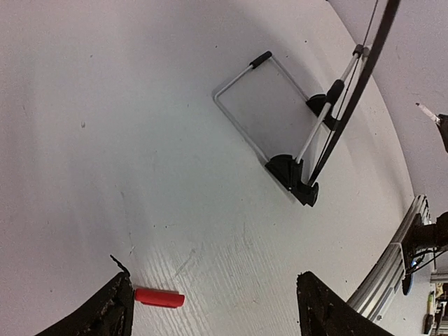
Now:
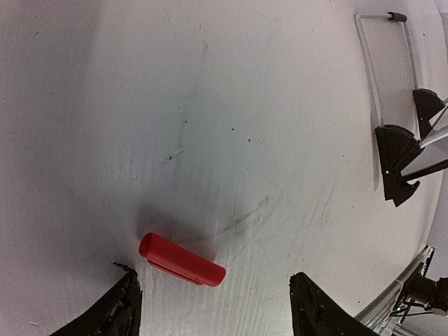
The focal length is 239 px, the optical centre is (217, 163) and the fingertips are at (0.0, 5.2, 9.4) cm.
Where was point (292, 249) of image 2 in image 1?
[232, 270]
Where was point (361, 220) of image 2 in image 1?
[291, 228]
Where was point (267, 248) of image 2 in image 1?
[210, 276]
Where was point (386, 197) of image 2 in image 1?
[302, 203]
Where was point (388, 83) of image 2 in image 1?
[269, 121]
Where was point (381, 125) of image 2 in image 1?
[268, 160]
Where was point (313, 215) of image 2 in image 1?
[236, 245]
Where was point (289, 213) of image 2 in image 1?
[215, 252]
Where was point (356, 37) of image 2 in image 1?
[220, 113]
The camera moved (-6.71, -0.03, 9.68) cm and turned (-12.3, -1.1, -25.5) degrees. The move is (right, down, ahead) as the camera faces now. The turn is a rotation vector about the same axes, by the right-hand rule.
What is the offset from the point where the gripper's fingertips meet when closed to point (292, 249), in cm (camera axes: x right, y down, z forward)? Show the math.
Match in image 1: (232, 270)
Lens distortion: too large to triangulate
Depth ≈ 14.4 cm
Right of the camera ≈ 4.9 cm
Down from the camera ≈ 5.6 cm
From the fingertips = (right, down, depth) - fingertips = (4.9, 5.6, 14.4) - (0.0, 5.2, 9.4) = (4.9, 0.4, 5.0) cm
Is that point where the fingertips would close? no
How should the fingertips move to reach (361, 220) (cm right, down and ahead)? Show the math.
Match in image 1: (291, 228)
Lens distortion: too large to triangulate
Depth ≈ 19.0 cm
Right of the camera ≈ 13.3 cm
Down from the camera ≈ 5.2 cm
From the fingertips = (right, down, depth) - fingertips = (13.3, 5.2, 19.0) - (0.0, 5.2, 9.4) = (13.3, 0.0, 9.6) cm
Is that point where the fingertips would close? no
